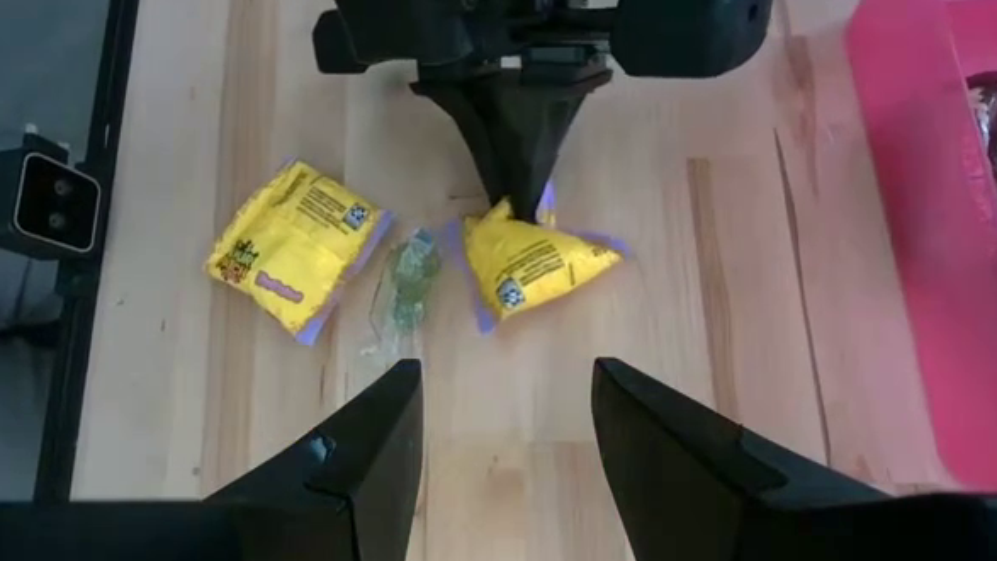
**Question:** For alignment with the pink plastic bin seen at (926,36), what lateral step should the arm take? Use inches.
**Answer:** To line the gripper up with the pink plastic bin seen at (926,36), it needs to move 7 inches right.

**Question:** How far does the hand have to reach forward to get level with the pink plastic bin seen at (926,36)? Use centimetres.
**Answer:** Counting only the direction the gripper points, the pink plastic bin seen at (926,36) is ahead of the jaw tips by 14 centimetres.

